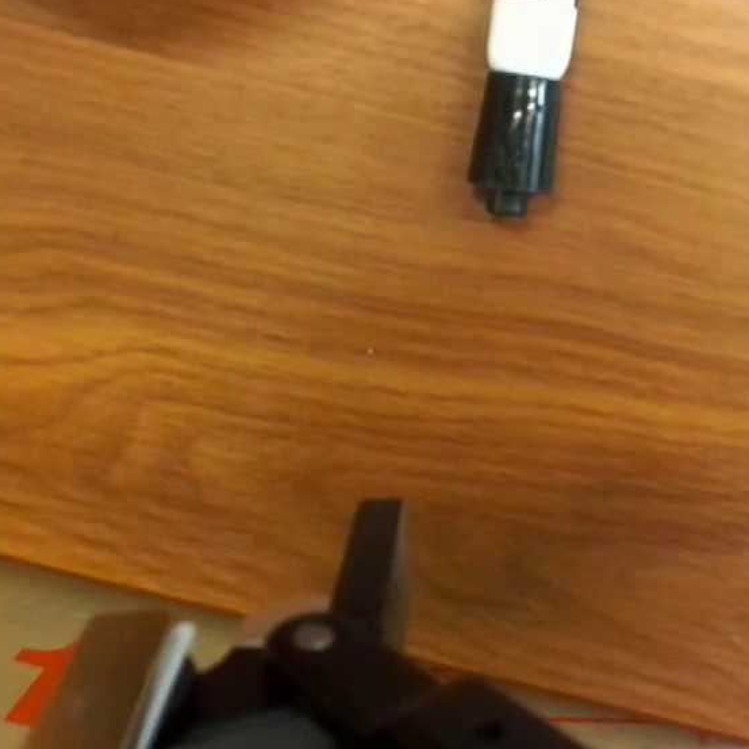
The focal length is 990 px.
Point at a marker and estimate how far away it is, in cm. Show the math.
Position in the image: (533, 27)
Endpoints: (488, 65), (563, 75)
Size in the image = √((563 − 488)² + (75 − 65)²) = 76 px
True size ≈ 1.6 cm
Depth = focal length × true size / size in the image = 990 × 1.6 / 76 = 20.8 cm
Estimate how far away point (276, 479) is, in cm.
25.3
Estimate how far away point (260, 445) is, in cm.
25.0
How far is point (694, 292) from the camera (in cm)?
23.7
